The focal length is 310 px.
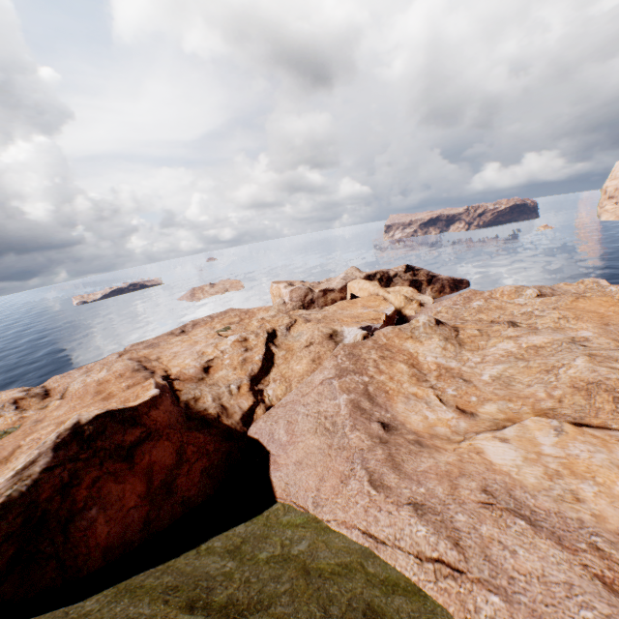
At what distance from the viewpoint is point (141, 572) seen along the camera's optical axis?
13039 mm

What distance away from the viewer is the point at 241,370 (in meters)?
36.7

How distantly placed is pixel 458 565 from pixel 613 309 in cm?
3468

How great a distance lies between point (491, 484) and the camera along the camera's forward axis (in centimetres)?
1587

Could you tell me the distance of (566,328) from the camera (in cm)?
3166

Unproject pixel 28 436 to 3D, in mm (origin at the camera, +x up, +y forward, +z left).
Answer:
(-8315, 20234, 18369)

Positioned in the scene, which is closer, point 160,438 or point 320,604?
point 320,604

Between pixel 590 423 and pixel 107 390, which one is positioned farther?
pixel 107 390

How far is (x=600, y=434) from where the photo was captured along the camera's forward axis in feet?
58.8

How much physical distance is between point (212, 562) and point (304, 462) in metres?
9.39

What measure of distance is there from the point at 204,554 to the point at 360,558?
7.30 metres

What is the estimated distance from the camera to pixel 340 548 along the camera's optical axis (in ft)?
49.0

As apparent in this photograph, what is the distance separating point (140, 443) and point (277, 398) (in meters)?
16.0

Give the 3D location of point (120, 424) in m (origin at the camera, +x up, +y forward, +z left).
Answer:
(-6.83, 18.44, 11.26)

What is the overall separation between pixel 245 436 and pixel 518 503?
2061 cm

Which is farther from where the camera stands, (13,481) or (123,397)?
(123,397)

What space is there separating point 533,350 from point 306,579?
89.9ft

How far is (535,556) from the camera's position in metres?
12.3

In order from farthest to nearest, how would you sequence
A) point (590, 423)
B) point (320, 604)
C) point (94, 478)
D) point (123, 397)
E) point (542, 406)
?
point (123, 397) → point (542, 406) → point (590, 423) → point (94, 478) → point (320, 604)

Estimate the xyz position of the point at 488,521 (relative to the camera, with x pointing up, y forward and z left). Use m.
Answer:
(-9.66, 14.08, -8.16)

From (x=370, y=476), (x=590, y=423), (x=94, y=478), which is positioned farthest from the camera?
(x=590, y=423)

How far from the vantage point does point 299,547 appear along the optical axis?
1523cm

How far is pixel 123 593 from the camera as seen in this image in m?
11.5
